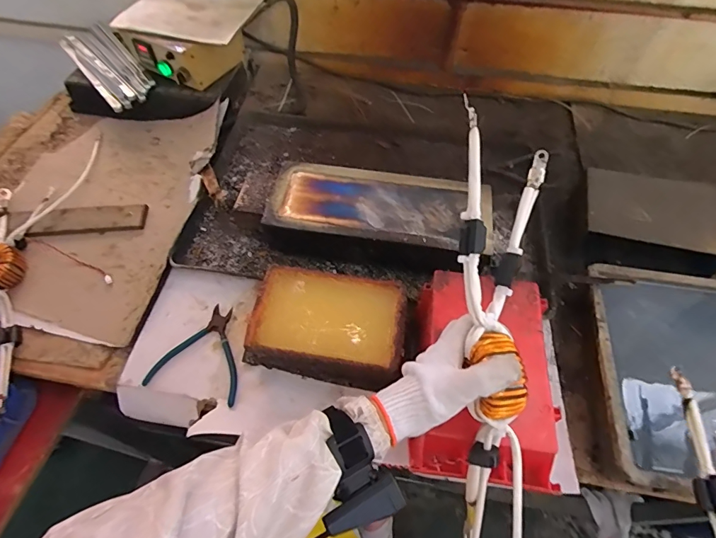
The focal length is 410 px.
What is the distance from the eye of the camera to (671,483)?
1.464 ft

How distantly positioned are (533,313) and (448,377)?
0.195 metres

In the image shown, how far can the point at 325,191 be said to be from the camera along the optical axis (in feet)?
2.207

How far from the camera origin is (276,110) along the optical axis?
913 mm

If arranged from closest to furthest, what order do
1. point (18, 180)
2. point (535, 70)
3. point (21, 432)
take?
point (21, 432) → point (18, 180) → point (535, 70)

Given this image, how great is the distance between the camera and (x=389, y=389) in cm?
39.9

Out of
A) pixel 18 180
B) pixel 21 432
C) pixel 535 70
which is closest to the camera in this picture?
pixel 21 432

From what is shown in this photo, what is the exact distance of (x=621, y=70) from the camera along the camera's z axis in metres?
0.905

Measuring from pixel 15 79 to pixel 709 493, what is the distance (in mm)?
1737

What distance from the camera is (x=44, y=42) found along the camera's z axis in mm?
1159

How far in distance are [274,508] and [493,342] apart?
227 mm

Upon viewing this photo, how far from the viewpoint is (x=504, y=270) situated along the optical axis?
0.400m

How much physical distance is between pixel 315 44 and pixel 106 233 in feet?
1.985

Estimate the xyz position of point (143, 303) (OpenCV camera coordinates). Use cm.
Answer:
(-33.3, 5.3, 64.1)

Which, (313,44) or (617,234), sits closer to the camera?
(617,234)

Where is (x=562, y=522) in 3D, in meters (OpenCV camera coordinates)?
(0.583, 0.723, 1.182)

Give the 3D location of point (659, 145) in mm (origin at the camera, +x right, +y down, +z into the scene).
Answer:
(645, -264, 884)

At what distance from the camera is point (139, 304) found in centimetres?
64.4

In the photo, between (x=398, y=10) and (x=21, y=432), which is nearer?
(x=21, y=432)

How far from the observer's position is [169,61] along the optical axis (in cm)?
82.7

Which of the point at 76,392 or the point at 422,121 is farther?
the point at 422,121

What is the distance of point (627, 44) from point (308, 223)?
2.563 feet

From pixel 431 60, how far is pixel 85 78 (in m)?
0.757
